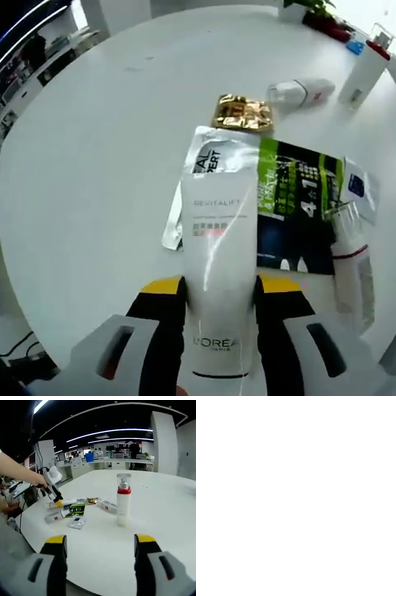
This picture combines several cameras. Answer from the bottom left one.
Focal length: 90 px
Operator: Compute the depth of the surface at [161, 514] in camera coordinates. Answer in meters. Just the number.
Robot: 0.27
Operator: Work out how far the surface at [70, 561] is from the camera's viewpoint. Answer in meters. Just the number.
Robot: 0.17
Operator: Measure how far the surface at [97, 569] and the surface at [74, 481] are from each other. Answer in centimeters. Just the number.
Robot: 77
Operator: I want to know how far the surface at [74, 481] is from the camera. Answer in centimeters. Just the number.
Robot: 81
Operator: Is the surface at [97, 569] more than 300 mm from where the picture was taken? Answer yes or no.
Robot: no
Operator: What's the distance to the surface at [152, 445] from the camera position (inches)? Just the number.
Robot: 166
